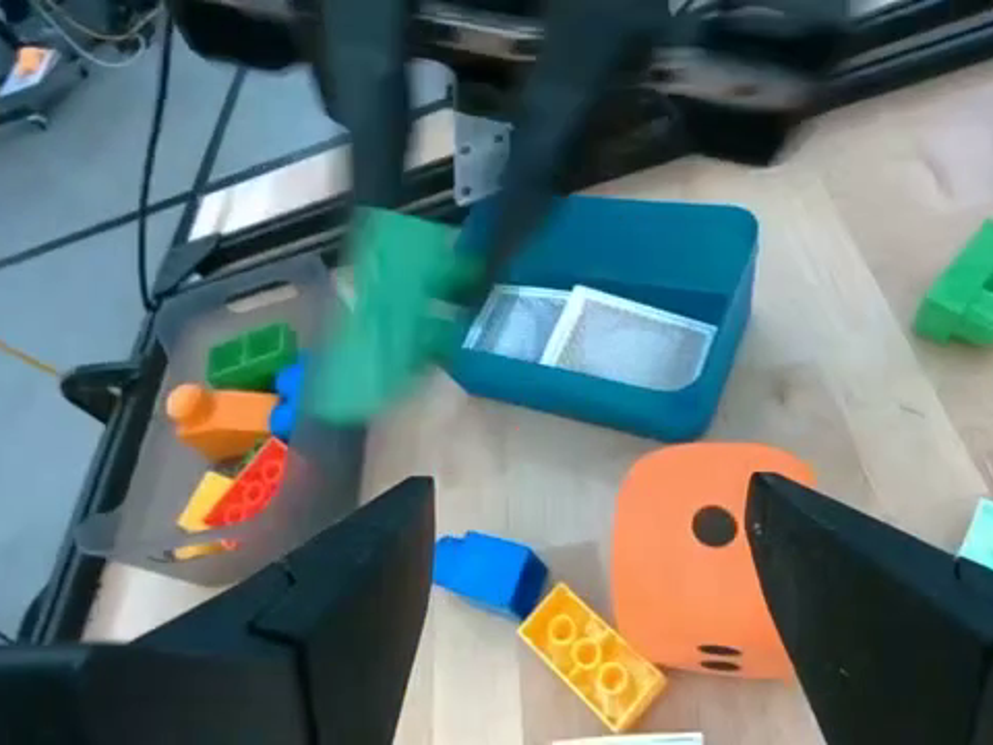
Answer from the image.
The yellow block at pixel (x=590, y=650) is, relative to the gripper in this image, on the right.
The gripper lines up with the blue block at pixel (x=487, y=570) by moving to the left.
